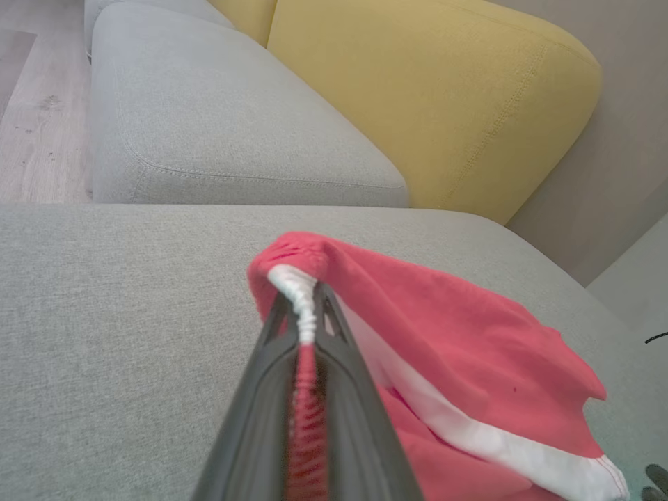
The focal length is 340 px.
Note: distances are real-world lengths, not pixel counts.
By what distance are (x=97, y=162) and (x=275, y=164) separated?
29.3cm

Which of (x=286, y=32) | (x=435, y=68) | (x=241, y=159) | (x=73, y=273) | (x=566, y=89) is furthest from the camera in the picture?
(x=286, y=32)

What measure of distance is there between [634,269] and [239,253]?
111.3 cm

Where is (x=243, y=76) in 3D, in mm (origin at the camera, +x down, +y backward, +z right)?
(-392, -764, -204)

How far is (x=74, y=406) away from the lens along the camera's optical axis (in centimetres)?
15.4

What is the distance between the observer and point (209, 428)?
0.564ft

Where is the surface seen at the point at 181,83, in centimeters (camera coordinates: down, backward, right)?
(-31.2, -61.6, -28.4)

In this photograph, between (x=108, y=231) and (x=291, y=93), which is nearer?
(x=108, y=231)

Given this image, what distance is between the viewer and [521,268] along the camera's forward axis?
502 mm

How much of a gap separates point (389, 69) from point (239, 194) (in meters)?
0.561

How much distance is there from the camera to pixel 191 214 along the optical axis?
33.2cm

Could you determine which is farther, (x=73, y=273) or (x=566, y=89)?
(x=566, y=89)

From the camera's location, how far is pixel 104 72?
673 mm

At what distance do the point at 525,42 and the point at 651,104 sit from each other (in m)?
0.315

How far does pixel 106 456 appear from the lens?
144 mm

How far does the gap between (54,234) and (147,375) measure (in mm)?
151

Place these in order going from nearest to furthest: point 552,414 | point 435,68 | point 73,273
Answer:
point 73,273
point 552,414
point 435,68

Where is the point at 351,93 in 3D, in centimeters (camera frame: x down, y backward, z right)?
(-42.9, -95.2, 4.7)

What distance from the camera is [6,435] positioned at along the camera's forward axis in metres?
0.134

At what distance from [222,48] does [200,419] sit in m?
0.995

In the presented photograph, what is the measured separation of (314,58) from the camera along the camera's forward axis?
110.8 cm

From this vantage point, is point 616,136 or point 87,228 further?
point 616,136

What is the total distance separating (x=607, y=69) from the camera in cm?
76.6
